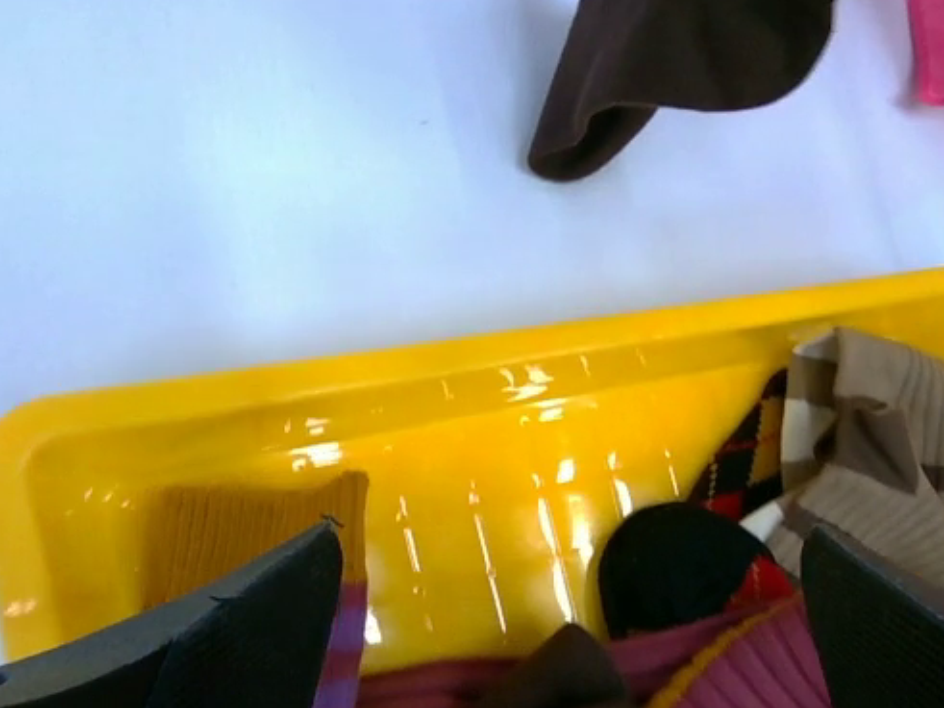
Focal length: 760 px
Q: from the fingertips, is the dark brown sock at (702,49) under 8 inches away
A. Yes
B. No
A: A
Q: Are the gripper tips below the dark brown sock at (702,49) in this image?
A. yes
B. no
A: A
